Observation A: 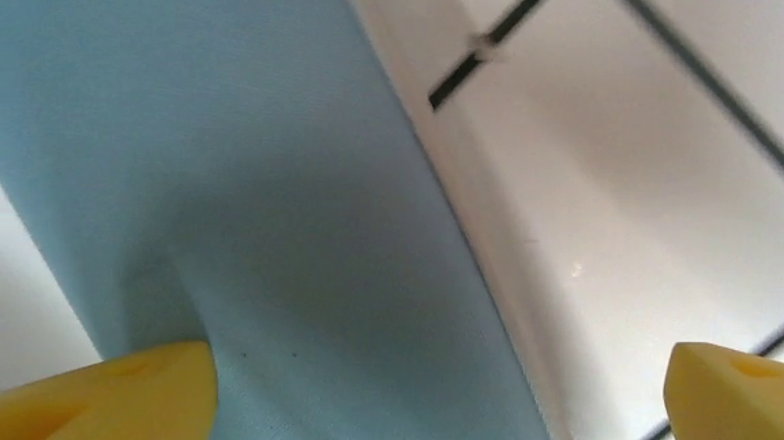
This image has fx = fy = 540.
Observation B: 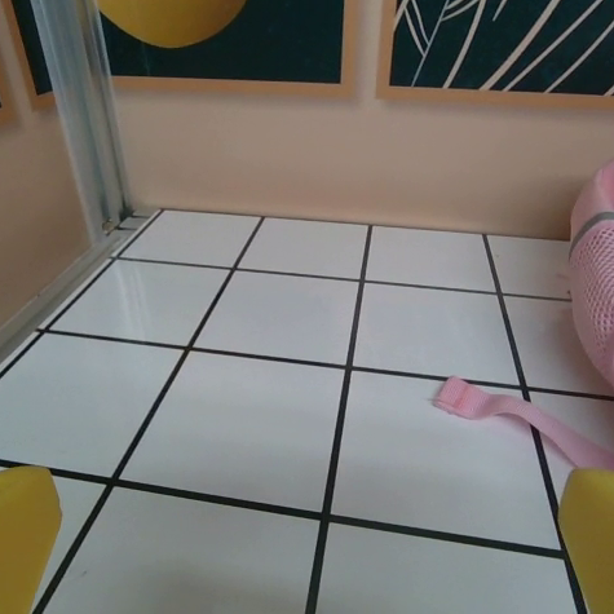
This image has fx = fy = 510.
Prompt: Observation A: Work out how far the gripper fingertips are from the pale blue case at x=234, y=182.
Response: 5 cm

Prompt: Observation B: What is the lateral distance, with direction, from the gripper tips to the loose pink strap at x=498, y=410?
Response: 10 cm right

